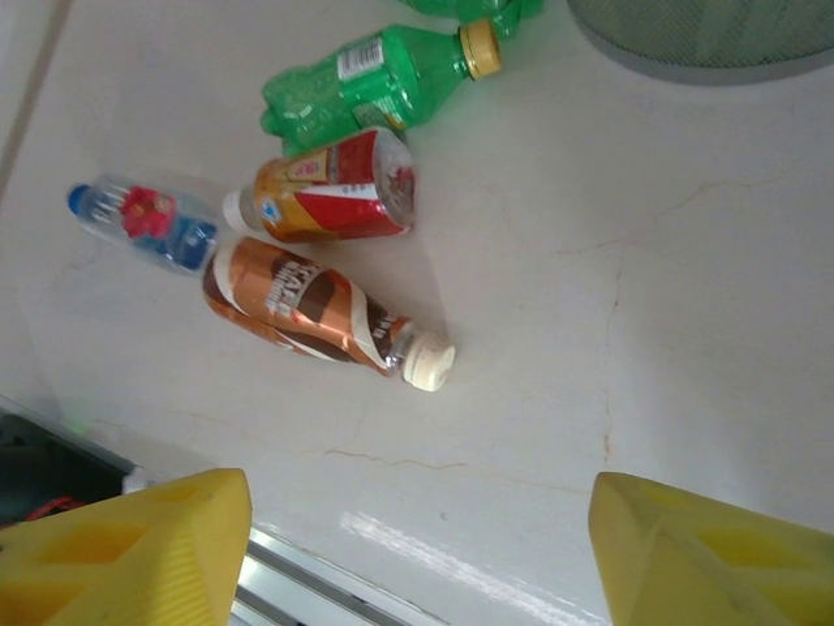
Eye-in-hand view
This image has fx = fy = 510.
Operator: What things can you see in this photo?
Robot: Plastic bottles, a mesh container, yellow gripper fingers
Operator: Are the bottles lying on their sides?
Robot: Yes, they are
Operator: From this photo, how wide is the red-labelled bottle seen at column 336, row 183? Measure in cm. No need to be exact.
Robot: about 6cm
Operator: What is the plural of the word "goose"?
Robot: Geese
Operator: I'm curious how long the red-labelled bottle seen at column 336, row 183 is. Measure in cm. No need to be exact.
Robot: about 12cm
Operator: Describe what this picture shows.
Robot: Several plastic drink bottles lie on a pale, cracked surface near a dark mesh container, with two yellow gripper fingers at the bottom.
